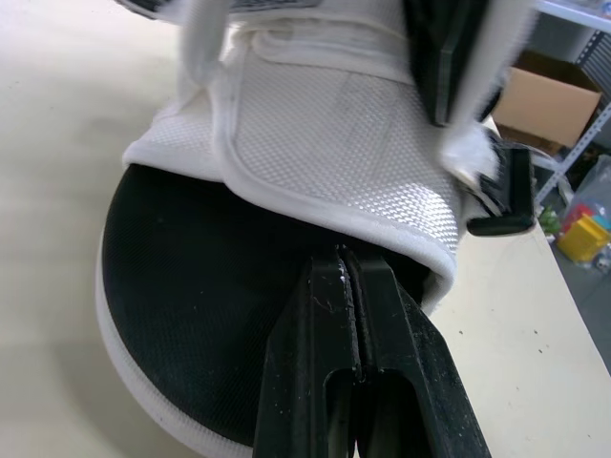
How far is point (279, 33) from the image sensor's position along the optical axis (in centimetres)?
10.2

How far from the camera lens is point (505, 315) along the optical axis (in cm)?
13.8

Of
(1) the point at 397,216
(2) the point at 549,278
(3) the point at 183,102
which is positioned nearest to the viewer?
(1) the point at 397,216

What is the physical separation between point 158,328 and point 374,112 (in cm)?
7.4

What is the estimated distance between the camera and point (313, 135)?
9.3 centimetres

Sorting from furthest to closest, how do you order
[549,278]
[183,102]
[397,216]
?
[549,278] > [183,102] > [397,216]

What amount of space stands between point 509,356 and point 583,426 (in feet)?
0.09

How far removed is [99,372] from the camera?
0.09m

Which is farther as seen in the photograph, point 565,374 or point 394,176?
point 565,374

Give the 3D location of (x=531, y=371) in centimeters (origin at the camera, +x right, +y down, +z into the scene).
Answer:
(7.3, 4.6, 12.2)

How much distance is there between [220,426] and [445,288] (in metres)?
0.07

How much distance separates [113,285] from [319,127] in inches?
2.57

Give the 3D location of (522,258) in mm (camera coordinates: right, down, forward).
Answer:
(95, 12, 164)

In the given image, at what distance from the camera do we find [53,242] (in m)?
0.12

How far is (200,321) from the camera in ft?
0.29

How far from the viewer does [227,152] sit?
0.09 m

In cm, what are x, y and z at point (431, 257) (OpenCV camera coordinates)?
(2.9, 0.6, 8.7)

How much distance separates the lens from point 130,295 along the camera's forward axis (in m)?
0.09

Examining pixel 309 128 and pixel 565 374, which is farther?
pixel 565 374

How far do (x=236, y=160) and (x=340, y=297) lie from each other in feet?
0.14

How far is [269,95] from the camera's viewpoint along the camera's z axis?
0.10 m

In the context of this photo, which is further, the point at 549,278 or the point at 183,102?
the point at 549,278

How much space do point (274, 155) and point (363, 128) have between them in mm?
23
